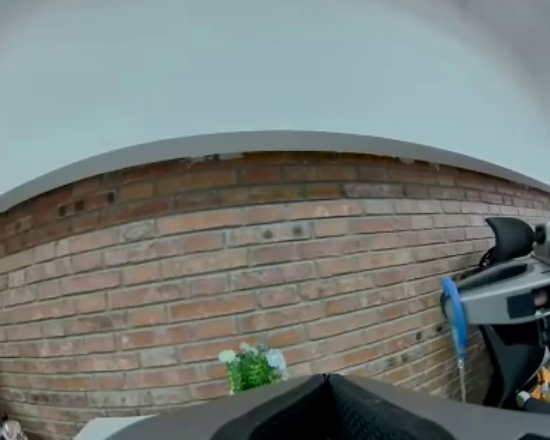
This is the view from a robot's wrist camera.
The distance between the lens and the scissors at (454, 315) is 0.127 m.
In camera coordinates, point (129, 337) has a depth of 0.507 m.
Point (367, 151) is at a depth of 0.647 m.
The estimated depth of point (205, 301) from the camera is 0.552 m.
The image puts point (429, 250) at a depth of 0.651 m.
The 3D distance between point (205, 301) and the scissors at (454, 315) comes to 0.567 m.
